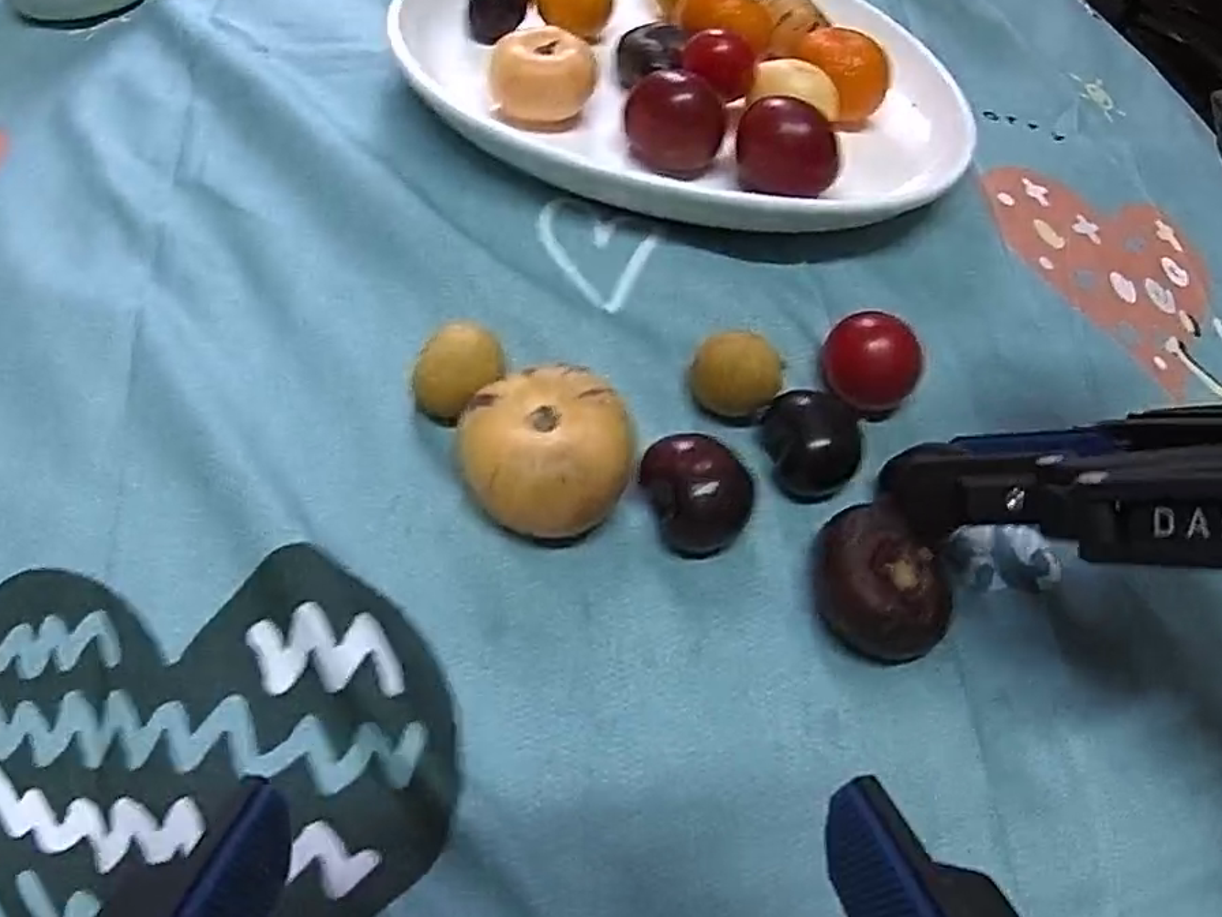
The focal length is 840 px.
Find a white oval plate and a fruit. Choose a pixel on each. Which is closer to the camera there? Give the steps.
White oval plate: at (914, 148), depth ≈ 30.9 cm
Fruit: at (543, 444), depth ≈ 20.0 cm
Compare the depths: 20.0 < 30.9
Closer to the camera: fruit
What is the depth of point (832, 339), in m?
0.244
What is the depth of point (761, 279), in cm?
26.4
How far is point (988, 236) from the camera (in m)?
0.301
